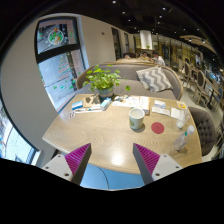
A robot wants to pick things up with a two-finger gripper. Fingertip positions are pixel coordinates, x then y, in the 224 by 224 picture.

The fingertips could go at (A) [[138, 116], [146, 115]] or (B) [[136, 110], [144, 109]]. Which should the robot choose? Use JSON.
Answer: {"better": "A", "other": "misses"}

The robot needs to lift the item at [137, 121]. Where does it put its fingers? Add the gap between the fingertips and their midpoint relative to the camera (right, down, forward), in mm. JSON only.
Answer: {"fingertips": [[128, 117], [144, 118]], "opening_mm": 90, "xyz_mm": [137, 35, 480]}

